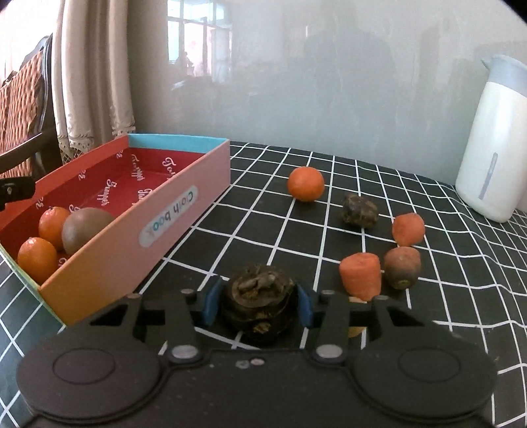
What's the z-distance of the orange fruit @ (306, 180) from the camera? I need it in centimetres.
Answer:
Maybe 25.0 centimetres.
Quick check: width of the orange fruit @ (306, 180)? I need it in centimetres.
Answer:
Approximately 4.0 centimetres.
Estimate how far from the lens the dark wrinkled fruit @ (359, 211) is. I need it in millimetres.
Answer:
About 216 millimetres.
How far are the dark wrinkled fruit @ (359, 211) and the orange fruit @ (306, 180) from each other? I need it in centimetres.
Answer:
The distance is about 6.5 centimetres.
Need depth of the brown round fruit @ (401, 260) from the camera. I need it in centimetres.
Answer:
Estimated at 15.6 centimetres.
